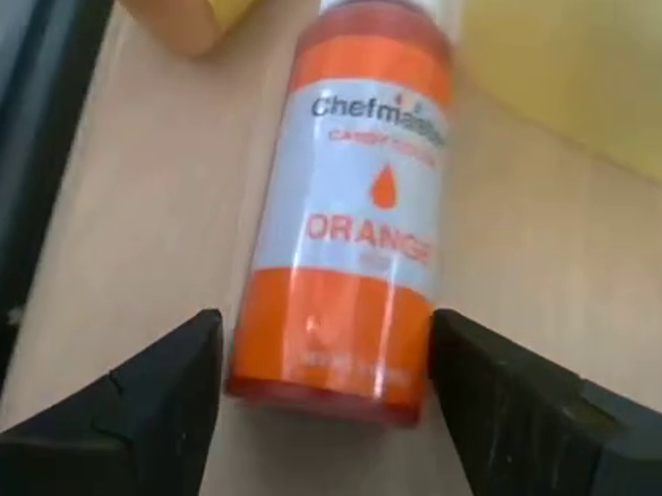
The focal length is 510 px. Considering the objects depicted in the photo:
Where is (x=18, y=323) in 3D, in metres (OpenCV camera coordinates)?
(-0.077, 0.018, 0.118)

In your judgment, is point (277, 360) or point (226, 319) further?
point (226, 319)

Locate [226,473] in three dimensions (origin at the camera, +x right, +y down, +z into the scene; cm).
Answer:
(-2.2, 4.7, 10.4)

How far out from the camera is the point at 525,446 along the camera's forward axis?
0.250ft

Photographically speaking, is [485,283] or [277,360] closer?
[277,360]

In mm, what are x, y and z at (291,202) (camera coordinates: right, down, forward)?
(-7, -8, 87)

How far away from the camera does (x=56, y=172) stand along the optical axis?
0.132 metres

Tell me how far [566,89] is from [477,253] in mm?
39

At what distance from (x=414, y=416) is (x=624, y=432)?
3.1 centimetres

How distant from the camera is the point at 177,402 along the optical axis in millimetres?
71

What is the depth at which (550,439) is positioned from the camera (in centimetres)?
7.0

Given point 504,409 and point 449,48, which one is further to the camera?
point 449,48

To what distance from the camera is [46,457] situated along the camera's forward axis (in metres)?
0.039

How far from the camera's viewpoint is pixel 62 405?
62 millimetres

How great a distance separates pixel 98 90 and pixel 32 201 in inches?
1.42

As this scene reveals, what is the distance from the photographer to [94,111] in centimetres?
13.5

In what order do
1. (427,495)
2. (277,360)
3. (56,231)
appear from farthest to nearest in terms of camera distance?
1. (56,231)
2. (427,495)
3. (277,360)

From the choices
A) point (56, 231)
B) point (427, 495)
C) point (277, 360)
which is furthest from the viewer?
point (56, 231)

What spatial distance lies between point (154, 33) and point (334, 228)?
0.088m

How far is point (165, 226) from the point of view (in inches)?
4.84

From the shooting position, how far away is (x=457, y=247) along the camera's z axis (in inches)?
4.70

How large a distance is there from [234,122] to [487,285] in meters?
0.074

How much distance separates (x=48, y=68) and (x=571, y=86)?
0.435ft
